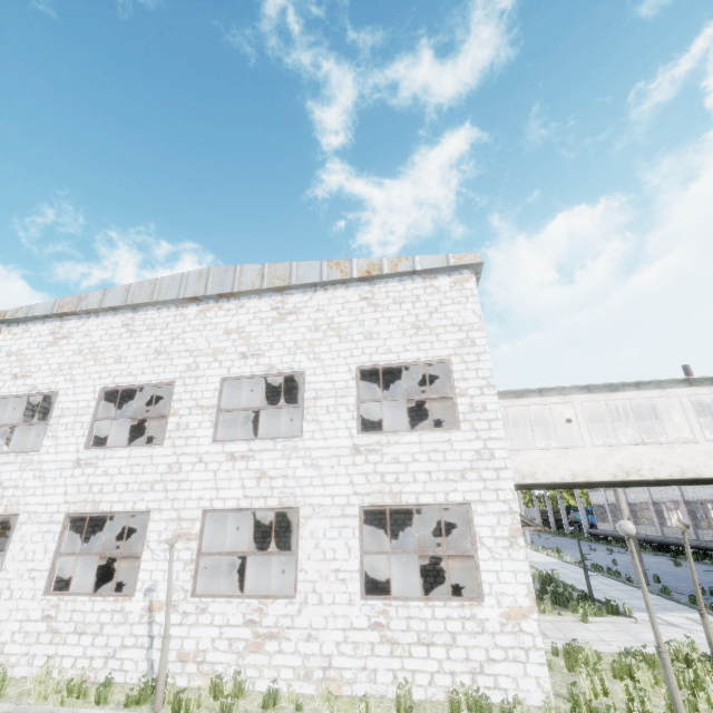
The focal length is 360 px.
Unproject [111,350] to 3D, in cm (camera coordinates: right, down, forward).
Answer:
(-886, -22, 1292)

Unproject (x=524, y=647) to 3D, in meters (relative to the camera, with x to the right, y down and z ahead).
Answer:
(3.65, 6.35, 7.77)

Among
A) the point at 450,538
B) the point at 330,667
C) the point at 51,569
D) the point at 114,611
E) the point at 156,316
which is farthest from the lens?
the point at 450,538

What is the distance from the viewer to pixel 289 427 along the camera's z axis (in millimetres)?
20422

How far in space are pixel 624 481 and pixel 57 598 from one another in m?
17.1

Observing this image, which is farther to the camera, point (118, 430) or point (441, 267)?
point (118, 430)

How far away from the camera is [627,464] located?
11062mm

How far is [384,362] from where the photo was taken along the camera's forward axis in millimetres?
10938

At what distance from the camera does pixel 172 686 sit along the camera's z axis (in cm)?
856

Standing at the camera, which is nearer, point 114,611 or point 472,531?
point 472,531

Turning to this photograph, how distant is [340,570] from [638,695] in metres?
6.34

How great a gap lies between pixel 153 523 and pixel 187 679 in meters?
3.84

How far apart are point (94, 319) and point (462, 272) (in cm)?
1376

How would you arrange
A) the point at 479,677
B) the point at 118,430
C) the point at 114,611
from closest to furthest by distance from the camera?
the point at 479,677
the point at 114,611
the point at 118,430

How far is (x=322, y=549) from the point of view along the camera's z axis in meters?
9.20

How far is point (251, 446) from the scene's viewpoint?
10.6 meters

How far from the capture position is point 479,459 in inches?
370

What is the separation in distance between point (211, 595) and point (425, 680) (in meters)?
5.54

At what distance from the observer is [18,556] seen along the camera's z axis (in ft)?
34.4

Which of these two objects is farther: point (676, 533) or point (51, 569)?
point (676, 533)

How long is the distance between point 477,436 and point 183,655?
30.2 feet

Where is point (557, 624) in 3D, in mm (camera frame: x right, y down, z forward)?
(7055, 9400, 12508)

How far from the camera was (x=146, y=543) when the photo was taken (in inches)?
394
